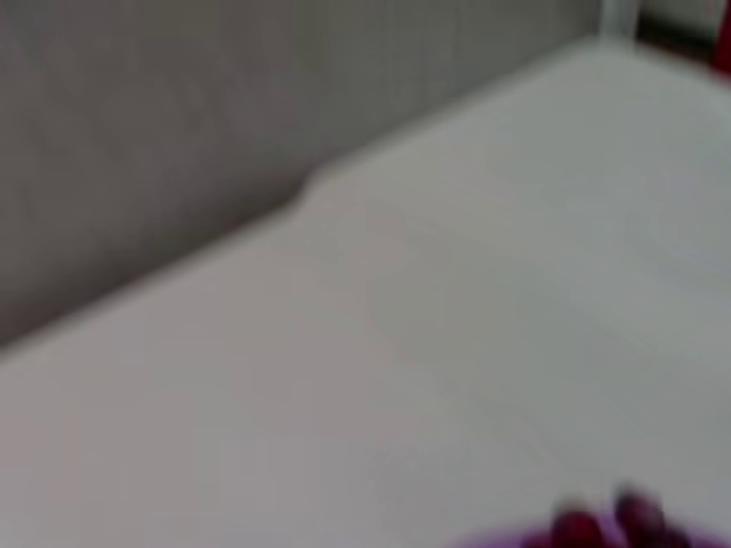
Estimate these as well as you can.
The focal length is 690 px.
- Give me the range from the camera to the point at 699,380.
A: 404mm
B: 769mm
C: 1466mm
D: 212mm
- A: 404mm
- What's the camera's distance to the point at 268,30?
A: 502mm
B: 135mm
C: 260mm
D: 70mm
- A: 502mm
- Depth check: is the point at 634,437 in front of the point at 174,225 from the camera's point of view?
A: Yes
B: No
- A: Yes
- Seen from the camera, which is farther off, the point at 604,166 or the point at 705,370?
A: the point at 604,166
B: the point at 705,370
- A: the point at 604,166
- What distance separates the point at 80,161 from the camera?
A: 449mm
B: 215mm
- A: 449mm
